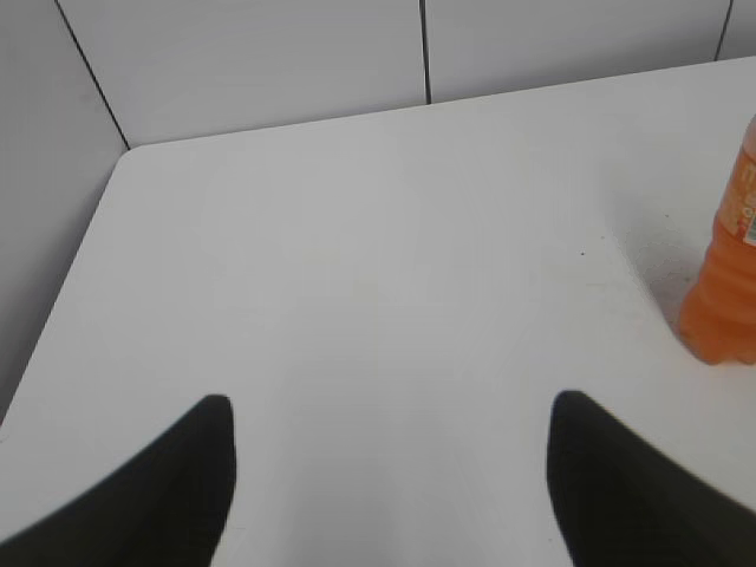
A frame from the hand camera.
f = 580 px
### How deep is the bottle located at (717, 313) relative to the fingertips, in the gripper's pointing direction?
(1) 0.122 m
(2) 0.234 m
(2)

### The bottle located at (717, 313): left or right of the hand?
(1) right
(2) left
(1)

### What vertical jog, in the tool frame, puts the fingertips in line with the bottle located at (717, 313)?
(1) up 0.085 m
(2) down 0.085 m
(2)

